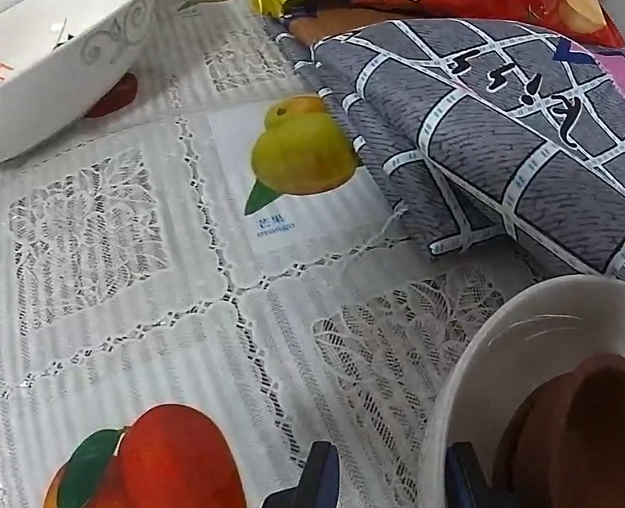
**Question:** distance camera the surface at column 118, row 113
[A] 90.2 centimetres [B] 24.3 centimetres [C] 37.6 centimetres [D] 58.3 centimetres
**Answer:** [B] 24.3 centimetres

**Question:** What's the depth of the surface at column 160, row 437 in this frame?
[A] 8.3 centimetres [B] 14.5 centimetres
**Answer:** [B] 14.5 centimetres

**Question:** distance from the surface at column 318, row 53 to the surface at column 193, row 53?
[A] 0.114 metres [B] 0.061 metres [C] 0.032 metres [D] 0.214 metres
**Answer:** [A] 0.114 metres

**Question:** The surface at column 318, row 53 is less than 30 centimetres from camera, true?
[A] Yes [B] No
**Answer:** [A] Yes

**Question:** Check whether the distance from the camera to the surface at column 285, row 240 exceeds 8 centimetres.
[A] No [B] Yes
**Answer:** [B] Yes

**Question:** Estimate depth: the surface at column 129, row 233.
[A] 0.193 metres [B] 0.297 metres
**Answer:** [A] 0.193 metres

